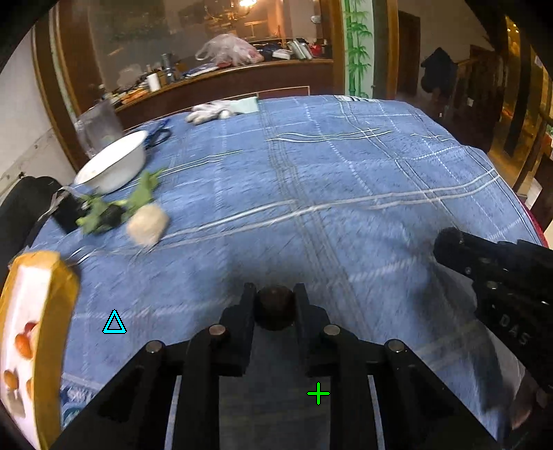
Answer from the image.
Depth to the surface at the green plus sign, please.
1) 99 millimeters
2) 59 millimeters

1)

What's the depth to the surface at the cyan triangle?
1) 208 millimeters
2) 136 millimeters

2)

